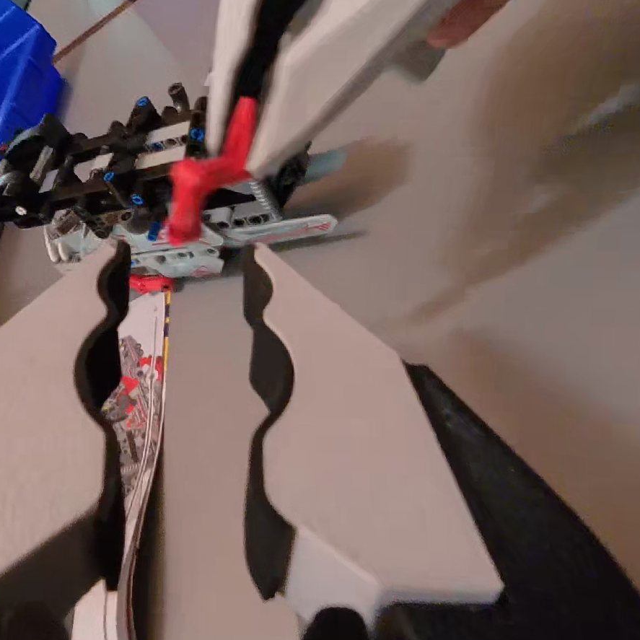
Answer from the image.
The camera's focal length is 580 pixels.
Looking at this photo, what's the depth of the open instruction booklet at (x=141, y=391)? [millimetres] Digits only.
274

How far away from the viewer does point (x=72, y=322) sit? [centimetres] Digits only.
9.8

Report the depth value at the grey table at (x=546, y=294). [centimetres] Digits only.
21.6

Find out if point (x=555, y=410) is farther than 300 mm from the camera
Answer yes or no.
No.

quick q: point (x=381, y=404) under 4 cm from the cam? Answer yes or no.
No.

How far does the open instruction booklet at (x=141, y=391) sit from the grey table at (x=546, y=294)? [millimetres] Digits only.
176

